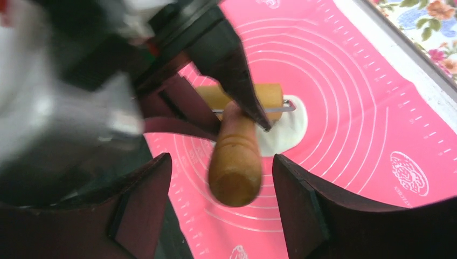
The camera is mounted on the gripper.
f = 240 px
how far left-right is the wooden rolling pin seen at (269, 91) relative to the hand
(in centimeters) right by 4.5 cm
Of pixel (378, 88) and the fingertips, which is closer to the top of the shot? pixel (378, 88)
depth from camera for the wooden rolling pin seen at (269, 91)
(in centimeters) around 23.4 cm
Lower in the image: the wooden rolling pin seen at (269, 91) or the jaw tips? the jaw tips
